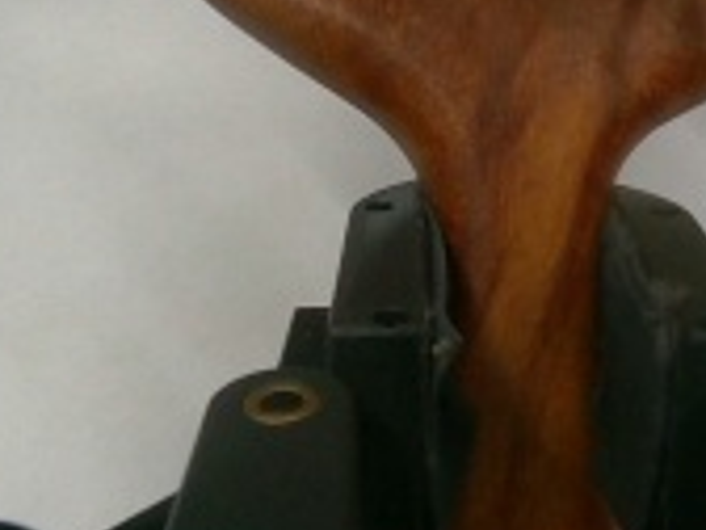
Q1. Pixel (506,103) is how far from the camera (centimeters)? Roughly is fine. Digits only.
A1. 9

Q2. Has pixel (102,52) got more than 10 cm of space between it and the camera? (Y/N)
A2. Y

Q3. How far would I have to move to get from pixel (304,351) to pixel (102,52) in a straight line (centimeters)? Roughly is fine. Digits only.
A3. 15

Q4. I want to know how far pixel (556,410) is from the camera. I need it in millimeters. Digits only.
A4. 87

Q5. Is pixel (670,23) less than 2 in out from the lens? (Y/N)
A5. N

